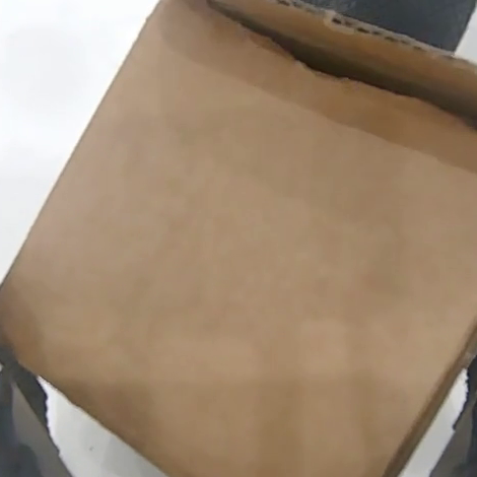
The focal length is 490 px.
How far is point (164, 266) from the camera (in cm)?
9.3
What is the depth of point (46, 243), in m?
0.10
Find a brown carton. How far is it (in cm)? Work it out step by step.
Location: (280, 276)
Edges: (68, 161), (454, 377)
Size in the image = sqrt((454 - 68)^2 + (377 - 161)^2) = 442 px
Real size: about 8.4 cm
Depth = focal length * real size / size in the image = 490 * 8.4 / 442 = 9.3 cm
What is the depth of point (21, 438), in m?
0.07
